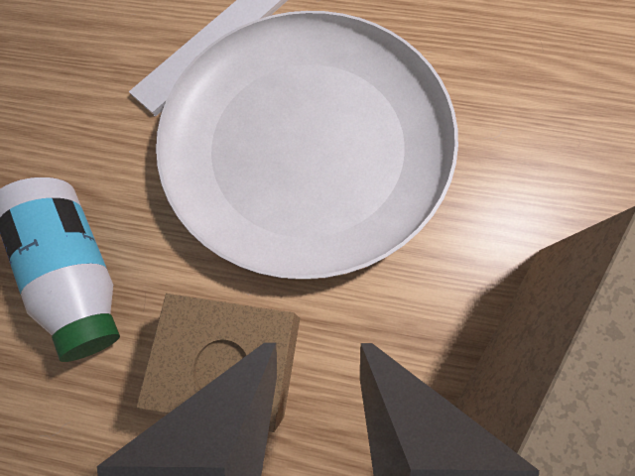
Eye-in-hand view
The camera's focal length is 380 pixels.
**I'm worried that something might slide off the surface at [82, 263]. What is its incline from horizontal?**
57°

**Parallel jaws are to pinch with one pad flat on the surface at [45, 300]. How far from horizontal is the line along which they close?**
66°

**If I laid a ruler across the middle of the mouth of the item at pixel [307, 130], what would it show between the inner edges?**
18.8cm

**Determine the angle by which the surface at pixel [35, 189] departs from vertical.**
58°

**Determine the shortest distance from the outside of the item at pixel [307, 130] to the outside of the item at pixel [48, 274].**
5.0cm

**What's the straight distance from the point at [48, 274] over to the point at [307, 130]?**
17.6cm

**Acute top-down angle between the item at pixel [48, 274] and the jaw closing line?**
60°

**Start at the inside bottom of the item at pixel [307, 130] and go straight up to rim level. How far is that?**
1.9cm

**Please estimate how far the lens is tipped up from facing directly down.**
16°

